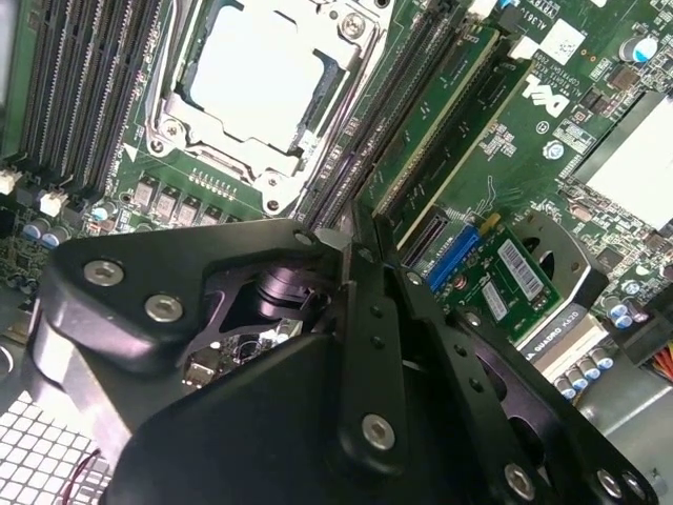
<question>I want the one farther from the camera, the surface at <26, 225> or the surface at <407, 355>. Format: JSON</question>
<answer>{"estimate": "surface at <26, 225>"}</answer>
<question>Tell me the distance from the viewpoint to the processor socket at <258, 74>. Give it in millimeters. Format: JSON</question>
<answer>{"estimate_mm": 159}</answer>
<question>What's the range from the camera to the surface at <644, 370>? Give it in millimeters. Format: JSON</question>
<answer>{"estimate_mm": 215}</answer>
